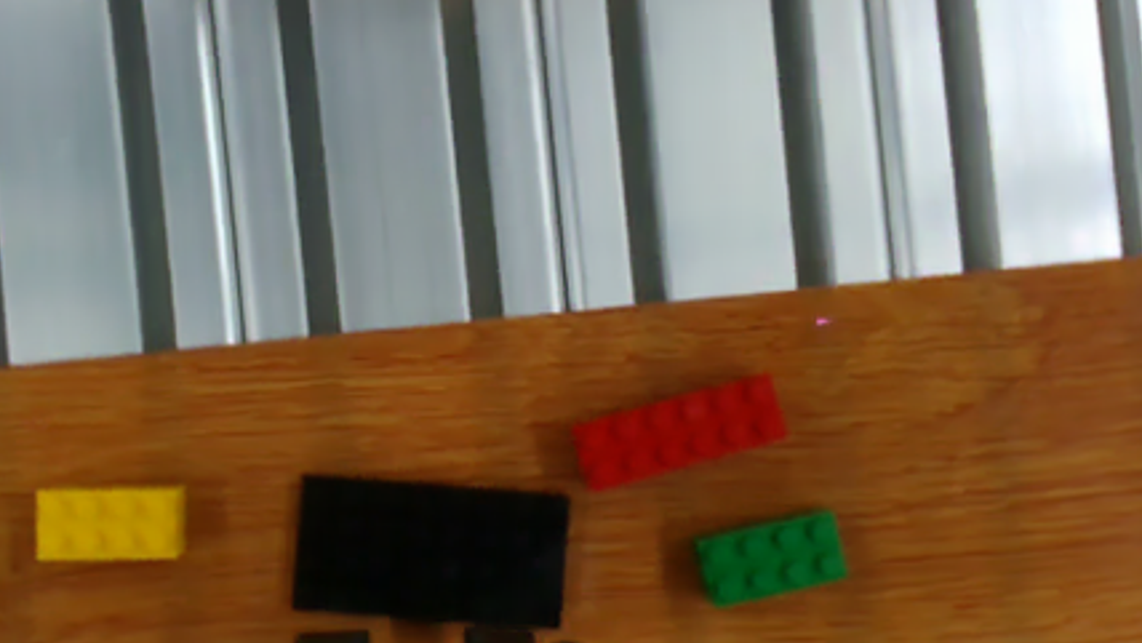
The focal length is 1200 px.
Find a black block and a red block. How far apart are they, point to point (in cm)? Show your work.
Black block: at (433, 550), depth ≈ 28.4 cm
Red block: at (684, 430), depth ≈ 27.9 cm
Difference in the image plane ≈ 6.5 cm
Depth difference = 28.4 − 27.9 = 0.5 cm
Distance = √(difference in the image plane² + depth difference²) = √(6.5² + 0.5²) = 6.5 cm
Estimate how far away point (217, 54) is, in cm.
29.3
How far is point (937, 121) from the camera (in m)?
0.295
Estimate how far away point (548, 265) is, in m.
0.293
